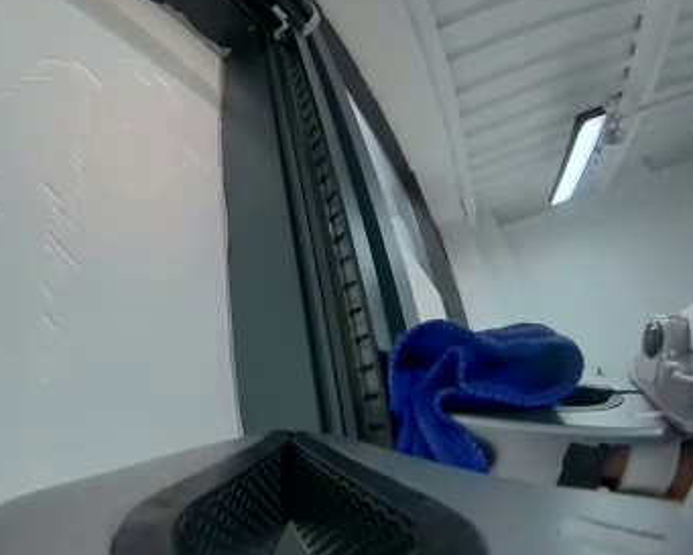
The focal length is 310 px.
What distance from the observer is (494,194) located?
2862 millimetres

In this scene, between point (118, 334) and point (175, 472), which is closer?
point (175, 472)

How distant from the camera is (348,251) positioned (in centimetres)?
17.3

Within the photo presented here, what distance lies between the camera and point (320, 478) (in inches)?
3.29

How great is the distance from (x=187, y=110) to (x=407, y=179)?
1942mm

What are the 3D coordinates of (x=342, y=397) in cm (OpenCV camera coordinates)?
(-0.1, 6.2, 15.4)

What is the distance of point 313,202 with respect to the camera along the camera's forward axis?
18.7 cm

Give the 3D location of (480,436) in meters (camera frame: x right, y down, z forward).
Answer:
(0.055, 0.061, 0.112)

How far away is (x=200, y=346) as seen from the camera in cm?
15.2

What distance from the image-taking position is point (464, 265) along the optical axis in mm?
2675

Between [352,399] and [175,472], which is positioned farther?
[352,399]

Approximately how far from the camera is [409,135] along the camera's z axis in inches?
66.66

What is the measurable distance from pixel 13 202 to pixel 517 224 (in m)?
3.644

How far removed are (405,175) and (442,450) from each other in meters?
2.026

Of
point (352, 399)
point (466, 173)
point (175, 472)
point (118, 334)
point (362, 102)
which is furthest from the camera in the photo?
point (466, 173)

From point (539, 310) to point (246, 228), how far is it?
320.6 cm

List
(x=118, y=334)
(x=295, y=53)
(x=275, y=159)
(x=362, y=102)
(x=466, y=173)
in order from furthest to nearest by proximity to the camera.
(x=466, y=173) → (x=362, y=102) → (x=295, y=53) → (x=275, y=159) → (x=118, y=334)

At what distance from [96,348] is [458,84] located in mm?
2096

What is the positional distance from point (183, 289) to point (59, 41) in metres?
0.174

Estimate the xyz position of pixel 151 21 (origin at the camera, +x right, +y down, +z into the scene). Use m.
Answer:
(-0.157, -0.230, 0.189)

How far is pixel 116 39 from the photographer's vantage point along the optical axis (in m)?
0.149

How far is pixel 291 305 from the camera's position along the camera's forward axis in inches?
6.66
